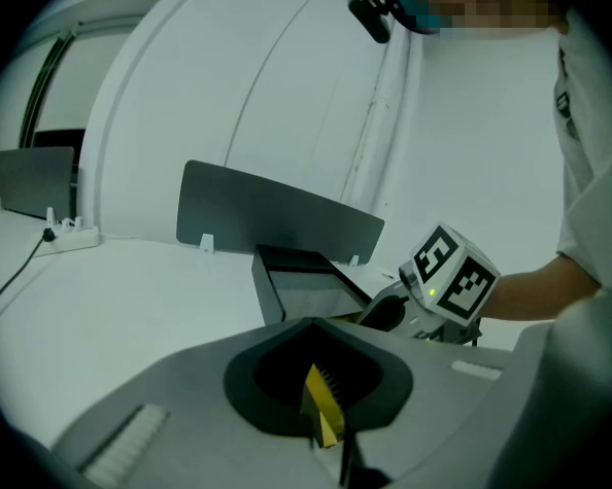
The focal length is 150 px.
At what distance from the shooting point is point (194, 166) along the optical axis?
33.4 cm

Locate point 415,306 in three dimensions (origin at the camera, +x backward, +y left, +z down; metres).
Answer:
(-0.149, -0.125, 0.072)

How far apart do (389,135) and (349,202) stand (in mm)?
501

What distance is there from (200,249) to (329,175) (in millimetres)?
565

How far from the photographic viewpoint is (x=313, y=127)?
20.96 inches

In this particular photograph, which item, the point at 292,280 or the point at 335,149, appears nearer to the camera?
the point at 292,280

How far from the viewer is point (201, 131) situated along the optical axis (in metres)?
0.39

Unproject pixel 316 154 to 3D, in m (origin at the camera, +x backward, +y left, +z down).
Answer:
(-0.582, -0.042, -0.368)

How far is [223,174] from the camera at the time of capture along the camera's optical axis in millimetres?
373

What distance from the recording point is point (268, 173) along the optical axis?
53.9 centimetres

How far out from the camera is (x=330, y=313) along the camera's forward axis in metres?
0.25

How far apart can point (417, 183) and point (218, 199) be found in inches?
39.30

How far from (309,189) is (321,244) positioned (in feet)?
0.77

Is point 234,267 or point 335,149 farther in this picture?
point 335,149

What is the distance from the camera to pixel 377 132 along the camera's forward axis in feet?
1.78

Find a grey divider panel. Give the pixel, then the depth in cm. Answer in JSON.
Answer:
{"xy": [281, 216], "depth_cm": 48.9}

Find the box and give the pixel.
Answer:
(324, 405)

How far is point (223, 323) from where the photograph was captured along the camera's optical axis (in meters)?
0.23
